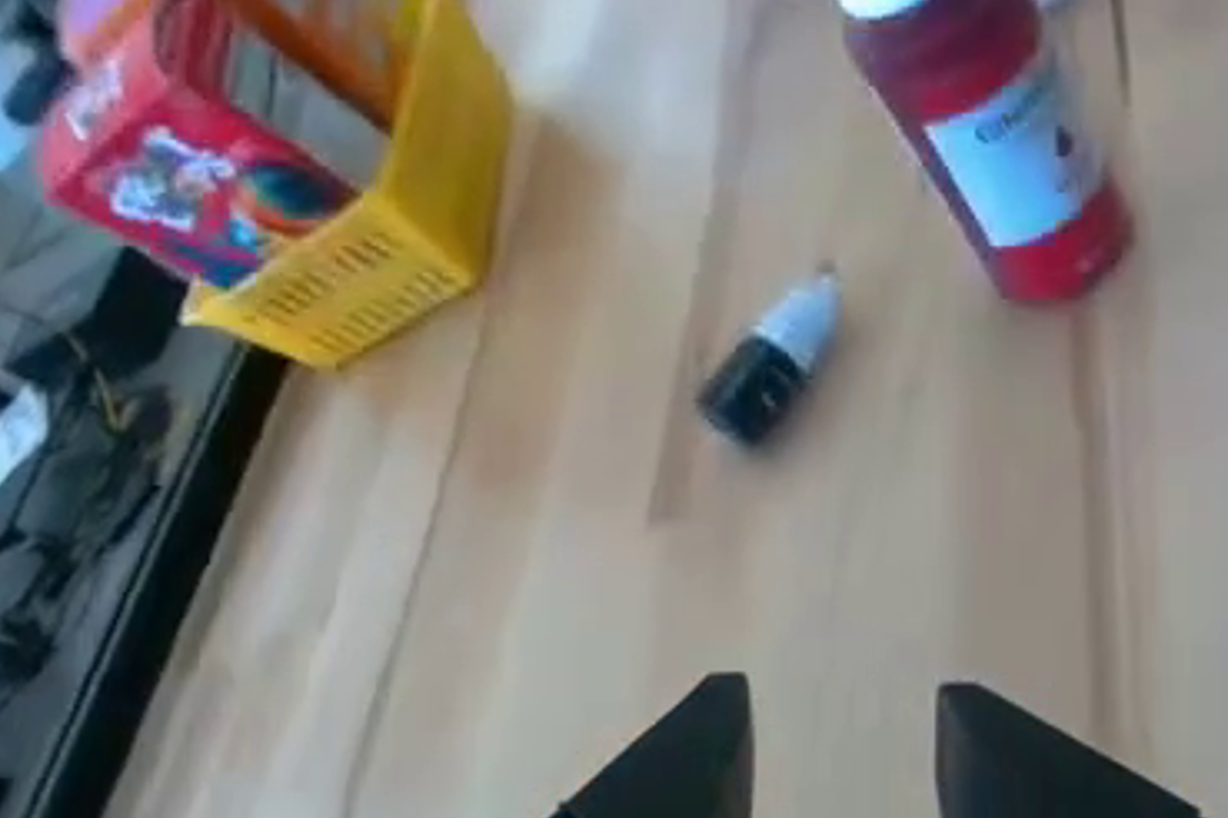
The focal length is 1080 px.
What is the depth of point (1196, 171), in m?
0.24
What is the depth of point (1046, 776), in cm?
8.2
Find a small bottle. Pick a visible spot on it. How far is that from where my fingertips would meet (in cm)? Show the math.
Where the fingertips would meet: pixel (845, 723), depth ≈ 11.0 cm
Small bottle: pixel (946, 28), depth ≈ 19.3 cm
Ahead = object depth - fingertip depth = 19.3 - 11.0 = 8.3 cm
Right of the fingertips ≈ 2.6 cm
Down from the fingertips ≈ -11.0 cm
Distance = √(ahead² + right² + down²) = √(8.3² + 2.6² + (-11.0)²) = 14.0 cm
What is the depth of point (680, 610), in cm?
26.5
